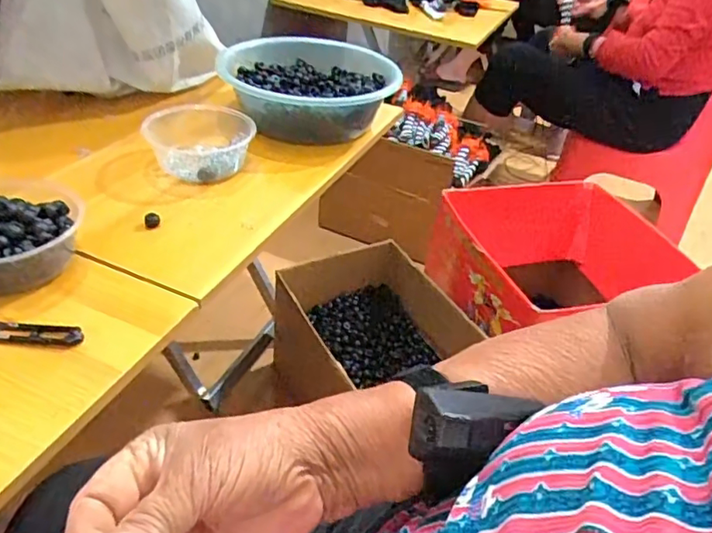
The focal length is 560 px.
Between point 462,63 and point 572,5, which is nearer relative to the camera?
point 572,5

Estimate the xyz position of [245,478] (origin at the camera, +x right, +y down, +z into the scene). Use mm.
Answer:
(-49, 94, 248)

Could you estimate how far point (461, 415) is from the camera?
24.7cm

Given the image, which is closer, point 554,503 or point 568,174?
point 554,503

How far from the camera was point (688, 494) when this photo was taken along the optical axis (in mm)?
160

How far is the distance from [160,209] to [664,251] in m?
1.017

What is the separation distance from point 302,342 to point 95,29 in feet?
2.122

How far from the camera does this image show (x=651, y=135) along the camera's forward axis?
1506 millimetres

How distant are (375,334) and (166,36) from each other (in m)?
0.615

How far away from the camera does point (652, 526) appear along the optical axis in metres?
0.157

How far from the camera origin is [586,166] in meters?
1.569

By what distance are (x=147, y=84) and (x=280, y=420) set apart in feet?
2.368

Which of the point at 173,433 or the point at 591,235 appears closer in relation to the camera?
the point at 173,433

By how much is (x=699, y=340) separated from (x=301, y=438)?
0.190 metres

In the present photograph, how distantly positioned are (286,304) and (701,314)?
2.851 ft

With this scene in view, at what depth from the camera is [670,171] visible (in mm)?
1580

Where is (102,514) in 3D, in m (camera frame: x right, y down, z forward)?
(-0.108, 0.106, 0.239)

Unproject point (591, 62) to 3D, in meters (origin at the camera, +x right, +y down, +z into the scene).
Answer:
(0.603, -0.524, 1.429)

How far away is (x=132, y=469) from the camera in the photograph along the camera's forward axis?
260mm

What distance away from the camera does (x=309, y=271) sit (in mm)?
1066

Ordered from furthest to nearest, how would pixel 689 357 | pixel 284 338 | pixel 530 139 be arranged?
pixel 530 139 → pixel 284 338 → pixel 689 357

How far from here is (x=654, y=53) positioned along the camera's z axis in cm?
125.9

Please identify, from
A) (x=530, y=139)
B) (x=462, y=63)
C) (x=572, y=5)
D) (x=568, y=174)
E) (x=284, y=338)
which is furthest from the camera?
(x=462, y=63)
